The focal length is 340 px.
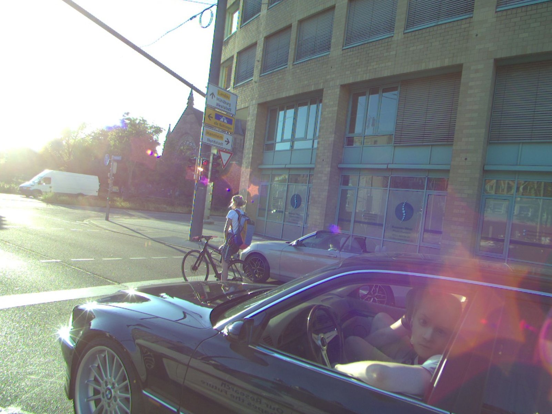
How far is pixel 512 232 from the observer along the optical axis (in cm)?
1072

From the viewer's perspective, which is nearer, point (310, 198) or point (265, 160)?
point (310, 198)

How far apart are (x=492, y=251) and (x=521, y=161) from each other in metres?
2.87

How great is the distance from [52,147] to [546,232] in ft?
303

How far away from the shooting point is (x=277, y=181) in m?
19.3

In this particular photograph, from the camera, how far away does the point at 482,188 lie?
439 inches

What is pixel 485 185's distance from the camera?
36.8ft

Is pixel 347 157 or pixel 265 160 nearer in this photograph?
pixel 347 157

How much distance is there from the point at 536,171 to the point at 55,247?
44.8ft

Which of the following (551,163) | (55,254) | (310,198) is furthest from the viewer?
(310,198)

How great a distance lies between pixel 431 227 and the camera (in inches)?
481

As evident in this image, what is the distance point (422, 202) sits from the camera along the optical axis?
12.5m

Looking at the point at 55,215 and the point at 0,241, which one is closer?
the point at 0,241

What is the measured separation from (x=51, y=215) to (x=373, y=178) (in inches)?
649

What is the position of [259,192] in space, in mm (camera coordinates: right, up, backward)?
(-896, 770, -18843)

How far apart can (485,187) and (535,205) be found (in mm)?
1451

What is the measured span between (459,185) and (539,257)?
3.07 metres

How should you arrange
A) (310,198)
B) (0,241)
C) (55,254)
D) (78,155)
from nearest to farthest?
(55,254) → (0,241) → (310,198) → (78,155)

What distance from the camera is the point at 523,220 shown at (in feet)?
34.8

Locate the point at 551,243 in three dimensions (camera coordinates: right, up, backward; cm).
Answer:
(826, -105, -1013)

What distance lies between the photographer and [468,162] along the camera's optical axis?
10917 mm

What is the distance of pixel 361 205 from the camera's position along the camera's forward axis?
46.6ft

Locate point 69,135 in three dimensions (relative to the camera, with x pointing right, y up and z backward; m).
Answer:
(-47.34, 15.77, -78.79)
